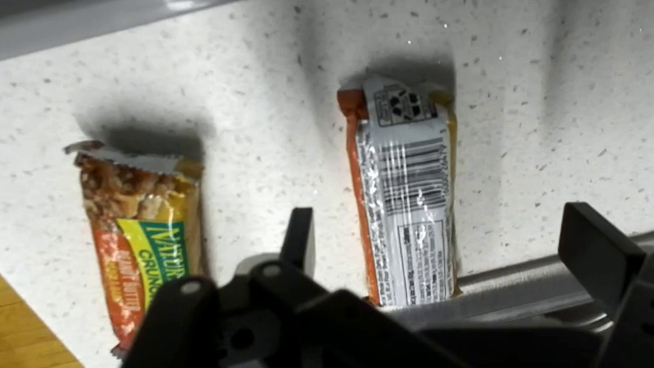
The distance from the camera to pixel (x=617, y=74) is 18.7 cm.
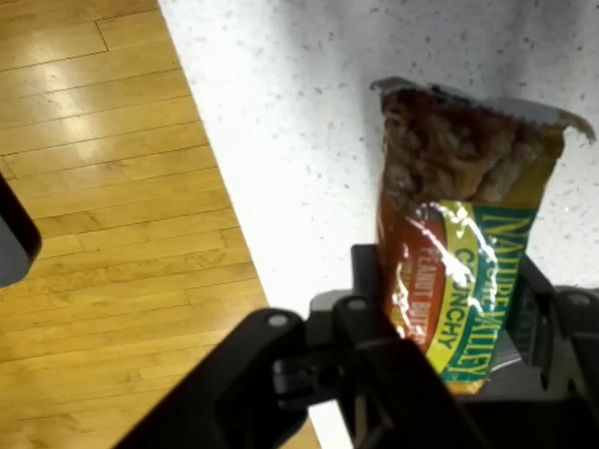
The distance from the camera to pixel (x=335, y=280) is 23.7 cm.
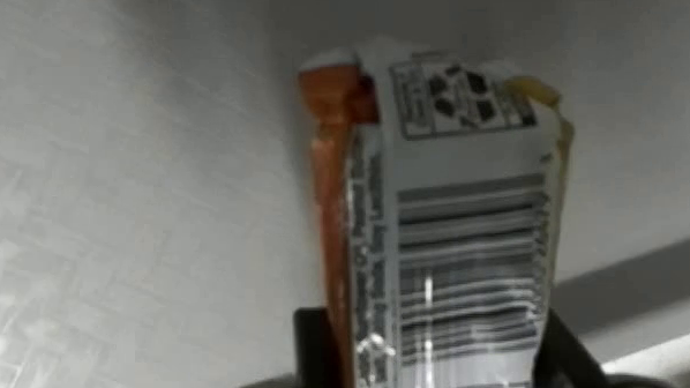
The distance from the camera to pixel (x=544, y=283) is 14.3 cm.
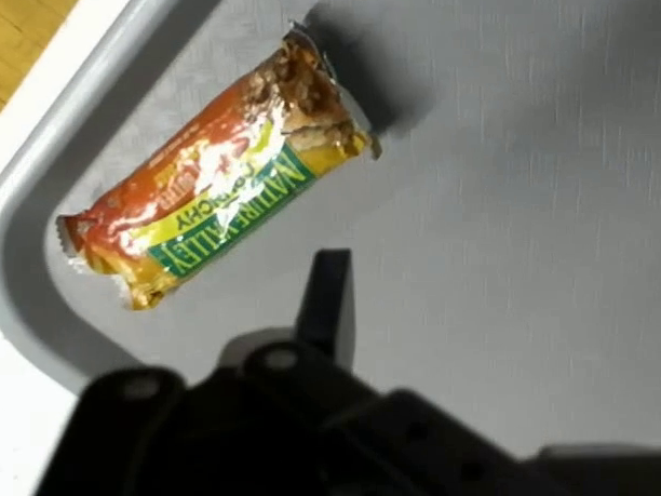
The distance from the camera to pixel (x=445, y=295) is 30.0 cm.
